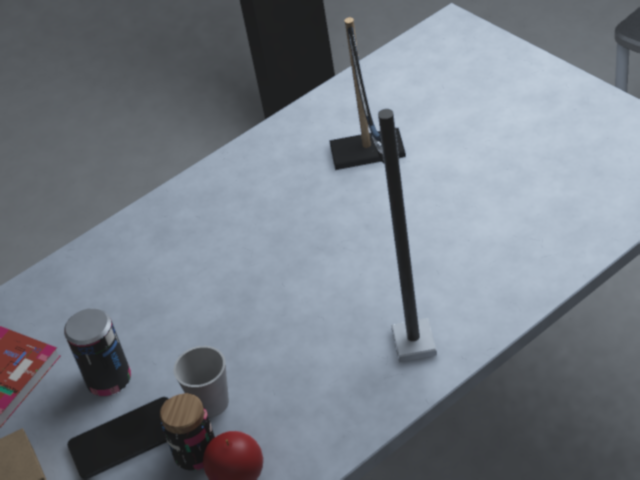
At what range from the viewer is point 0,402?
170.9cm

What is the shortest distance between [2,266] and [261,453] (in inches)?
65.89

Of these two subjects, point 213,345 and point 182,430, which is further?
point 213,345

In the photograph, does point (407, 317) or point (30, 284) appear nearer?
point (407, 317)

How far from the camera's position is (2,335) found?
1801mm

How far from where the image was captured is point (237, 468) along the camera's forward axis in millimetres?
1526

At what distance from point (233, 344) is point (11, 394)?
322mm

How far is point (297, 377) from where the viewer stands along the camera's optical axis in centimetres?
169.4

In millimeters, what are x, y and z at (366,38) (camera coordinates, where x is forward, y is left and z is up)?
(3531, -136, 588)

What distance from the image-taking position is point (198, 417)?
1.546 meters

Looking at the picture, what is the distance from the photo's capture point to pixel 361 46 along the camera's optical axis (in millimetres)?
3507

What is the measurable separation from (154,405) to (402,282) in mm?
388

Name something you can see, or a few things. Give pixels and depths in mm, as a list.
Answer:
- can [97, 351]: 1646 mm
- jar [186, 430]: 1542 mm

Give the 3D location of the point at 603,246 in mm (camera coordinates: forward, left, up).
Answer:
(1792, -419, -10)

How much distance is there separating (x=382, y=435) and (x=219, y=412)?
22.9 cm

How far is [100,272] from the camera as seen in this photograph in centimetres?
189.7

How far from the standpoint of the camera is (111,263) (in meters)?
1.908

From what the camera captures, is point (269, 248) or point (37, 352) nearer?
point (37, 352)
